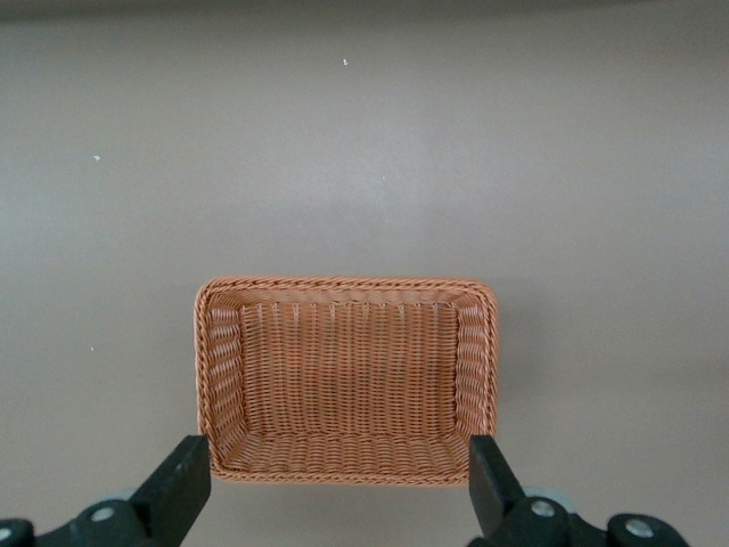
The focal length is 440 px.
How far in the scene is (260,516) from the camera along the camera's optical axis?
1.921ft

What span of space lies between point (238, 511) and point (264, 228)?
377mm

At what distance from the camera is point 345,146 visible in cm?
54.3

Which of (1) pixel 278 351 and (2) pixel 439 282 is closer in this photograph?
(2) pixel 439 282

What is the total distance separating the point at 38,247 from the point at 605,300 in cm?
72.6

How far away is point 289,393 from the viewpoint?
562mm

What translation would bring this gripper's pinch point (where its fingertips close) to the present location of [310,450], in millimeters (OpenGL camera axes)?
(-61, -151, -381)

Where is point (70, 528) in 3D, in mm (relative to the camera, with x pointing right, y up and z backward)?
(-68, -57, -100)

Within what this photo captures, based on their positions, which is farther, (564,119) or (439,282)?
(564,119)

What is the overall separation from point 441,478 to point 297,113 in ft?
1.536

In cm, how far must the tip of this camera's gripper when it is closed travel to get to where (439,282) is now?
35.2

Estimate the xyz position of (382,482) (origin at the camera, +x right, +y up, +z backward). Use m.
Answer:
(0.016, -0.237, -0.510)

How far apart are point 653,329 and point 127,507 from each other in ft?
2.013

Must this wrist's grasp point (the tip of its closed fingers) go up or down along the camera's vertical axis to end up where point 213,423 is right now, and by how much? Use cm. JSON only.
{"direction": "down", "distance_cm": 10.7}

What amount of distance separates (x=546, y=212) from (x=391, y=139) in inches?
8.33

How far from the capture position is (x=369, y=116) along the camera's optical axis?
540 mm

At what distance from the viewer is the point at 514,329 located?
1.832 feet

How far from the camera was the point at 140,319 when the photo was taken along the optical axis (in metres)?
0.567

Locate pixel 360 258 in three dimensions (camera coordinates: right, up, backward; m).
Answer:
(-0.009, 0.025, -0.555)

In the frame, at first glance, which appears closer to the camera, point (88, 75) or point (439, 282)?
point (439, 282)

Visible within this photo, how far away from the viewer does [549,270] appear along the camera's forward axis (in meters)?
0.551

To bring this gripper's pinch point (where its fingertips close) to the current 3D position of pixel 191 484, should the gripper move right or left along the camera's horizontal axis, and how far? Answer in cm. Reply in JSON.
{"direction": "left", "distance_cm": 4.4}

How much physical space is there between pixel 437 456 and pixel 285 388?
207 millimetres

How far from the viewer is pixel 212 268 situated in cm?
56.0

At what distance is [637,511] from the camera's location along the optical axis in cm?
57.3
